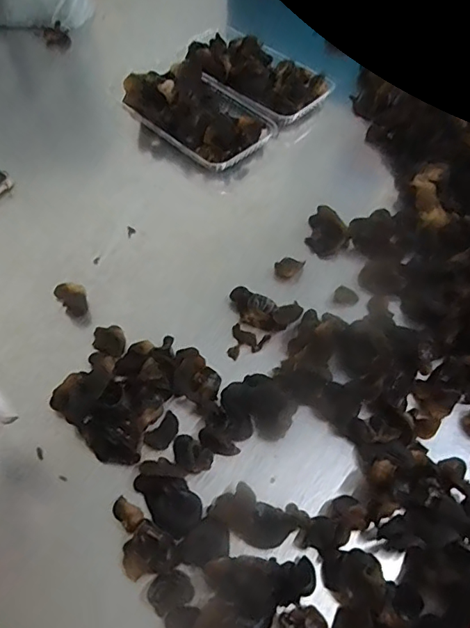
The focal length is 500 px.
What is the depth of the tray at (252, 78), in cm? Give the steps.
Endpoints: (198, 35), (316, 109)
Actual span: about 20.8 cm
Span in the image = sqrt((316 - 198)^2 + (109 - 35)^2) = 139 px
Distance = focal length * actual span / span in the image = 500 * 20.8 / 139 = 74.8 cm
